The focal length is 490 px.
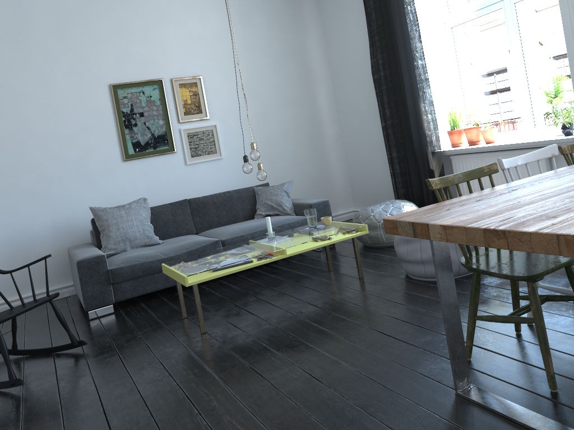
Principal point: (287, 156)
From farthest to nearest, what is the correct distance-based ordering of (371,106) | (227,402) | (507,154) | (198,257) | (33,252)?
(198,257) > (371,106) > (33,252) > (507,154) > (227,402)

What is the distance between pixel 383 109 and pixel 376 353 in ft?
11.1

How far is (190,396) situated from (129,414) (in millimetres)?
274

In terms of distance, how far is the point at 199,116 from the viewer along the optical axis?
18.2 feet

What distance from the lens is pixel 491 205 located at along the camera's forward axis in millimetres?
1912

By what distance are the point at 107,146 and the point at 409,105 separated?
312 centimetres

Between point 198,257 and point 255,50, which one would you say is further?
point 198,257

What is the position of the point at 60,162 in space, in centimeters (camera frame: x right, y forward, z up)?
(-223, 487, -6)

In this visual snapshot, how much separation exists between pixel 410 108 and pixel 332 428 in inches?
144

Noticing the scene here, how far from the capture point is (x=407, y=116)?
5095mm

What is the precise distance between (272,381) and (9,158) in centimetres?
363

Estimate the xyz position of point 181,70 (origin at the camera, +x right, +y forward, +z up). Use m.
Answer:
(-1.17, 5.50, 0.95)

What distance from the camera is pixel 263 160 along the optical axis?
5.89m

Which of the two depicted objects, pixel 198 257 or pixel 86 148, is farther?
pixel 198 257

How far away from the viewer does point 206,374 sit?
8.22 ft

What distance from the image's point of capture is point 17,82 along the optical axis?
4.74 meters

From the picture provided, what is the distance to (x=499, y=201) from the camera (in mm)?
1953

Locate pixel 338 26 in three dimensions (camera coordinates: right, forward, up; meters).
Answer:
(0.64, 6.09, 1.60)

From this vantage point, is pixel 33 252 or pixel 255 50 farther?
pixel 255 50

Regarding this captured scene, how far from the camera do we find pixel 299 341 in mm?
2723

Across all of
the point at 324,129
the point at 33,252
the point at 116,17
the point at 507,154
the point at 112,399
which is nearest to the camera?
the point at 112,399

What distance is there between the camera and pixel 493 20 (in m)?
4.74

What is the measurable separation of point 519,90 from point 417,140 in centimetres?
103
